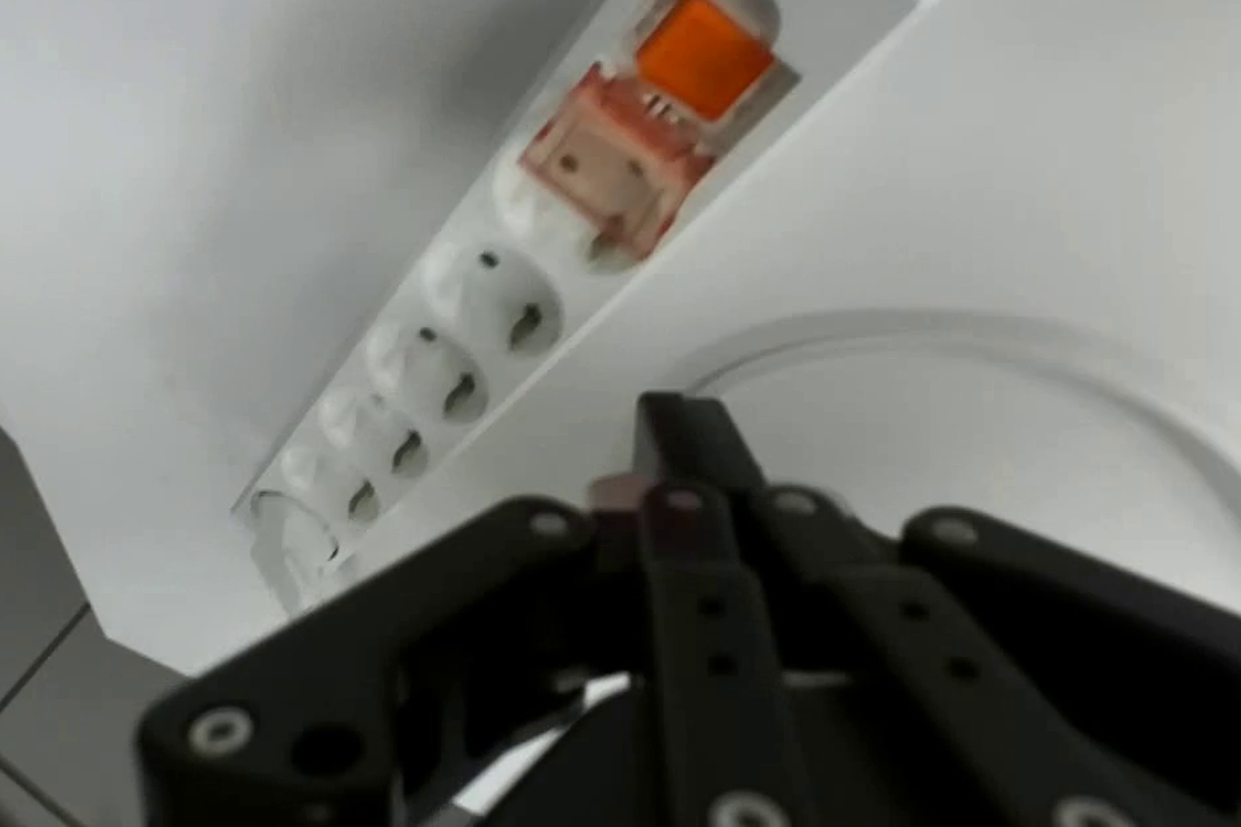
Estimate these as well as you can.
Please tell me the depth of the glowing orange switch as seen from the camera.
19.0 centimeters
What width must the gripper clear to close on the glowing orange switch?
2.1 centimeters
